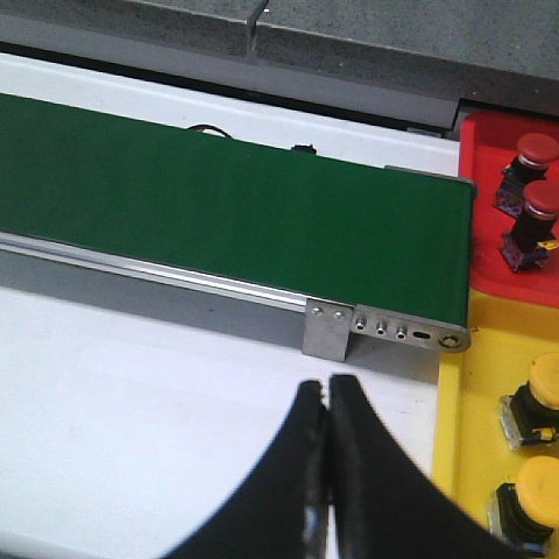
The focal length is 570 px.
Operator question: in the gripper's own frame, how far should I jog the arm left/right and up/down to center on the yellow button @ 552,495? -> right 118 mm / down 151 mm
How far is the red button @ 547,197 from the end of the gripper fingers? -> 397 mm
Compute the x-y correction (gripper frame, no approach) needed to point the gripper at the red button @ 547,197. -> right 175 mm / down 39 mm
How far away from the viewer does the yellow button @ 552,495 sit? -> 307 mm
